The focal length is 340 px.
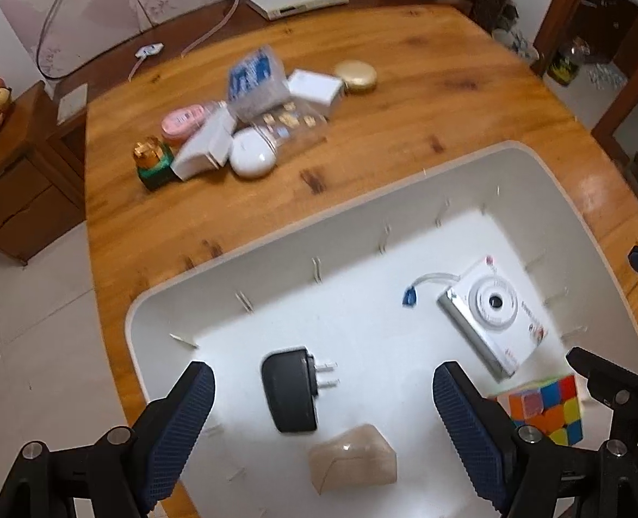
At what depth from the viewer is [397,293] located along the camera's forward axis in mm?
259

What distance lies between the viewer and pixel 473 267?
0.246m

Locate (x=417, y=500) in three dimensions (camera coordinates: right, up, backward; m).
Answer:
(0.075, -0.181, -0.197)

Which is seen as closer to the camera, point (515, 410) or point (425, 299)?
point (515, 410)

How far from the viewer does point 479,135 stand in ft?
1.080

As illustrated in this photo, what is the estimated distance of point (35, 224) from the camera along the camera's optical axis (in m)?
0.896

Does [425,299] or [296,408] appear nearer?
[296,408]

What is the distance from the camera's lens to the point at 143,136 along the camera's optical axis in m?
0.336

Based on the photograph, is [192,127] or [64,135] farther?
[64,135]

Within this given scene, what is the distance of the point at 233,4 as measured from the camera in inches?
38.94

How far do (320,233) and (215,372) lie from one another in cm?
13.3

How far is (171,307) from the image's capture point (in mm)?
195

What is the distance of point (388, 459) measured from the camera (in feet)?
0.639

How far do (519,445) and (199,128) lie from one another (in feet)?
1.179

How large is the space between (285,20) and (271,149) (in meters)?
0.942

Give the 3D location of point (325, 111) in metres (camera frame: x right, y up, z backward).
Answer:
(0.007, 0.153, -0.323)

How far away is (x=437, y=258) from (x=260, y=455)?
0.211 metres

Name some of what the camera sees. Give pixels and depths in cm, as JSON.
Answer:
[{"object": "large rounded plastic tray", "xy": [527, 170], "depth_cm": 22.4}, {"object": "boxy plug adapter", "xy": [290, 399], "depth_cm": 20.9}, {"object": "small wedge-shaped block", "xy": [355, 461], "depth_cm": 19.3}, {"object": "round wooden table", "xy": [429, 78], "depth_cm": 36.7}]
